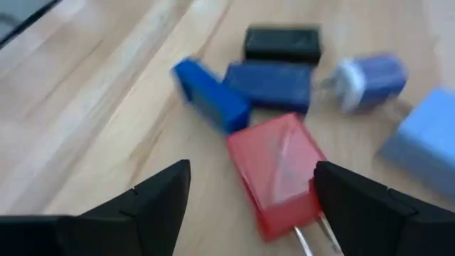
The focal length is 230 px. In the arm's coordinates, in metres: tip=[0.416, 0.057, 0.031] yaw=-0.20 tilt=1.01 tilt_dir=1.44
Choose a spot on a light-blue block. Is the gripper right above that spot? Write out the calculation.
Light-blue block: at (424, 142)
Where the gripper would land: (251, 175)
Offset right in the picture ≈ 0.086 m
Offset up in the picture ≈ 0.011 m
Picture right, in the arm's axes = (cos(yaw), sin(yaw)) = (cos(-0.20), sin(-0.20)) = (0.980, -0.199)
Picture up, in the arm's axes = (-sin(yaw), cos(yaw)) = (0.199, 0.980)
Move = offset right × picture right + offset up × picture up = 0.086 × (0.980, -0.199) + 0.011 × (0.199, 0.980) = (0.086, -0.006) m
New position = tip + move = (0.416, 0.057) + (0.086, -0.006) = (0.502, 0.051) m
Length of the move = √(0.086² + (-0.006)²) = 0.086 m
Lined up (within 0.02 m)? 0.086 ≥ 0.02, so no
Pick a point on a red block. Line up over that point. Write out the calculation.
Red block: at (279, 171)
Where the gripper would land: (251, 175)
Offset right in the picture ≈ 0.014 m
Offset up in the picture ≈ 0.001 m
Picture right, in the arm's axes = (cos(yaw), sin(yaw)) = (cos(-0.20), sin(-0.20)) = (0.980, -0.199)
Picture up, in the arm's axes = (-sin(yaw), cos(yaw)) = (0.199, 0.980)
Move = offset right × picture right + offset up × picture up = 0.014 × (0.980, -0.199) + 0.001 × (0.199, 0.980) = (0.014, -0.002) m
New position = tip + move = (0.416, 0.057) + (0.014, -0.002) = (0.430, 0.055) m
Length of the move = √(0.014² + (-0.002)²) = 0.014 m
Already lined up (within 0.02 m)? 0.014 < 0.02, so yes
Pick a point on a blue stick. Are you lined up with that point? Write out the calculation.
Blue stick: at (210, 94)
Where the gripper would land: (251, 175)
Offset right in the picture ≈ -0.021 m
Offset up in the picture ≈ 0.048 m
Picture right, in the arm's axes = (cos(yaw), sin(yaw)) = (cos(-0.20), sin(-0.20)) = (0.980, -0.199)
Picture up, in the arm's axes = (-sin(yaw), cos(yaw)) = (0.199, 0.980)
Move = offset right × picture right + offset up × picture up = -0.021 × (0.980, -0.199) + 0.048 × (0.199, 0.980) = (-0.011, 0.051) m
New position = tip + move = (0.416, 0.057) + (-0.011, 0.051) = (0.405, 0.108) m
Length of the move = √((-0.011)² + 0.051²) = 0.052 m
Lined up (within 0.02 m)? 0.052 ≥ 0.02, so no
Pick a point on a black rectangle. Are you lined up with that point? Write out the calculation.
Black rectangle: at (282, 43)
Where the gripper would land: (251, 175)
Offset right in the picture ≈ 0.031 m
Offset up in the picture ≈ 0.112 m
Picture right, in the arm's axes = (cos(yaw), sin(yaw)) = (cos(-0.20), sin(-0.20)) = (0.980, -0.199)
Picture up, in the arm's axes = (-sin(yaw), cos(yaw)) = (0.199, 0.980)
Move = offset right × picture right + offset up × picture up = 0.031 × (0.980, -0.199) + 0.112 × (0.199, 0.980) = (0.053, 0.104) m
New position = tip + move = (0.416, 0.057) + (0.053, 0.104) = (0.469, 0.161) m
Length of the move = √(0.053² + 0.104²) = 0.117 m
Lined up (within 0.02 m)? 0.117 ≥ 0.02, so no
